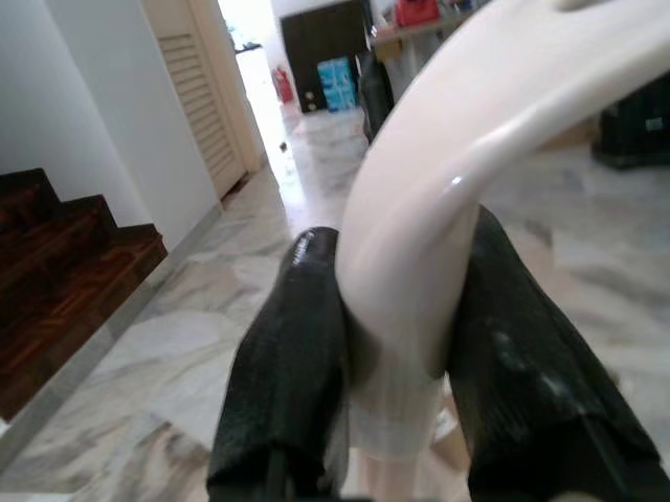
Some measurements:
* **proximity winner point (x=594, y=59) vs point (x=129, y=461):** point (x=594, y=59)
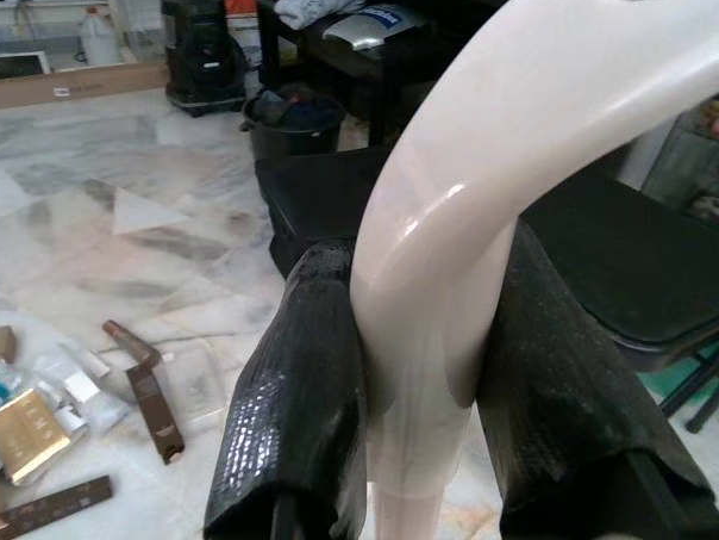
* **proximity winner point (x=417, y=492) vs point (x=85, y=300):** point (x=417, y=492)
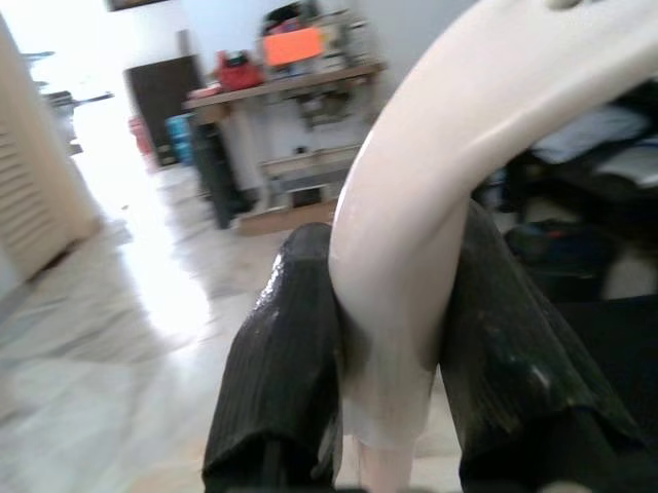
* **proximity winner point (x=550, y=126) vs point (x=407, y=412):** point (x=550, y=126)
